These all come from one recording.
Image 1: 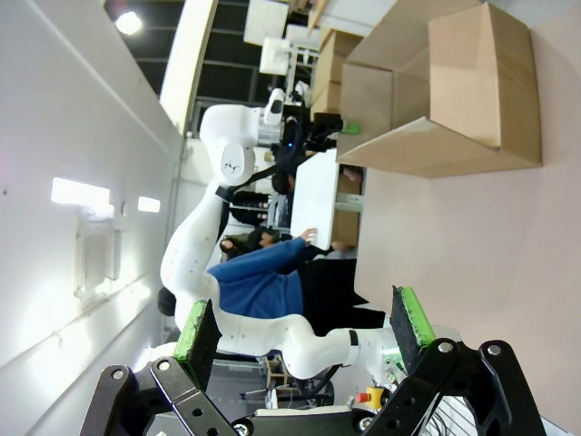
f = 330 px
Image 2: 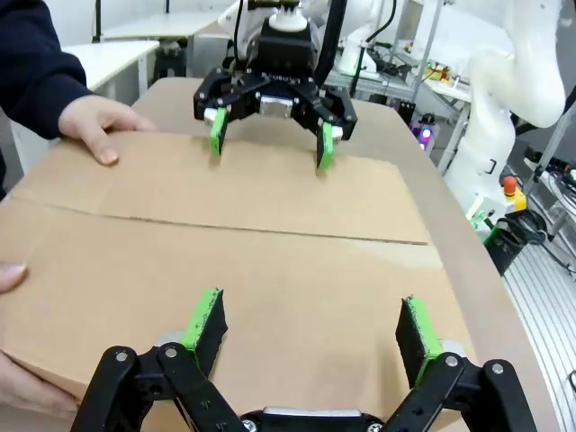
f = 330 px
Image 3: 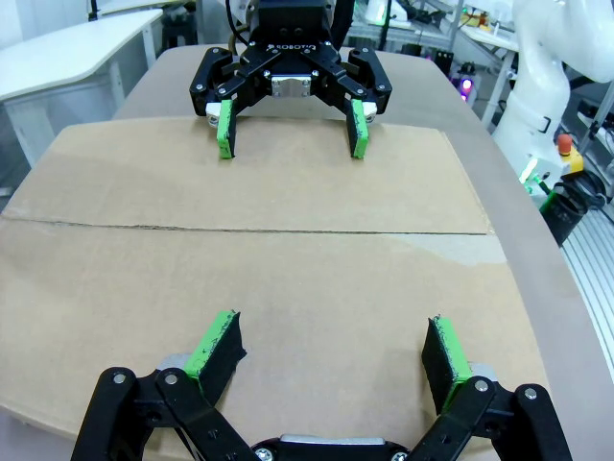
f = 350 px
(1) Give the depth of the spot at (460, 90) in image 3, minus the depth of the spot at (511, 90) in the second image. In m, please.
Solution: 1.33
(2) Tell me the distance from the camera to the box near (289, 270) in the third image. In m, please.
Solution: 0.18
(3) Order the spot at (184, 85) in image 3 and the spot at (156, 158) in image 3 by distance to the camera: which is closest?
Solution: spot at (156, 158) in image 3
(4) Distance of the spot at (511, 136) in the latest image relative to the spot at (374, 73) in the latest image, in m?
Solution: 0.45
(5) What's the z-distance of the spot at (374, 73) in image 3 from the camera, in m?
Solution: 0.25
